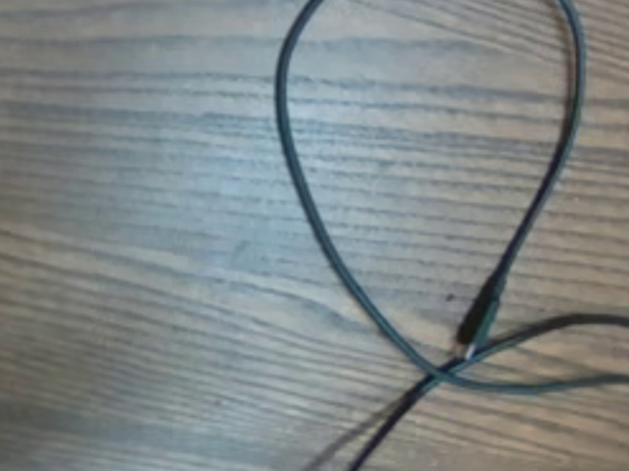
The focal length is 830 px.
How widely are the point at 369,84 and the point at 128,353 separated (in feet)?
0.508

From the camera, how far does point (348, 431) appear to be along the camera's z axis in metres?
0.367

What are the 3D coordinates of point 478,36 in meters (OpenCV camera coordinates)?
(0.071, -0.087, 0.378)

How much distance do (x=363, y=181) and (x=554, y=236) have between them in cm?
9.5

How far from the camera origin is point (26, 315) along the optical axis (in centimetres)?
33.0

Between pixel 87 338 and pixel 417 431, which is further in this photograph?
pixel 417 431

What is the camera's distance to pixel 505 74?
1.252 feet

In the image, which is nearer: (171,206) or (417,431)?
(171,206)

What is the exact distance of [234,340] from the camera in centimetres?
35.3

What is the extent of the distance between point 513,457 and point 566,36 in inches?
7.67

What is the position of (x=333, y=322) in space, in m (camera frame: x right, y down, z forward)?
(0.008, 0.039, 0.364)

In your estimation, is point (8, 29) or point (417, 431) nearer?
point (8, 29)

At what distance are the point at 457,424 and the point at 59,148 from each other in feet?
0.705

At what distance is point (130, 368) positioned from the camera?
342 millimetres

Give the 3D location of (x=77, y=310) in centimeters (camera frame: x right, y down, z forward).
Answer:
(-9.9, 3.1, 33.6)

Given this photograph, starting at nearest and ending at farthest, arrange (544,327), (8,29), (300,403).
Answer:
(8,29) < (300,403) < (544,327)

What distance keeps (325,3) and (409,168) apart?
0.258ft

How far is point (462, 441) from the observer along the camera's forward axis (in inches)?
15.03

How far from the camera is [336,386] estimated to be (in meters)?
0.365

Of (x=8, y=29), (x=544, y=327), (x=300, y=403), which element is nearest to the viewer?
(x=8, y=29)

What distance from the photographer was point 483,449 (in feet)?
1.261

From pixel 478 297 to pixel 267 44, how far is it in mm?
146

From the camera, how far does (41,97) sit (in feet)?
1.085
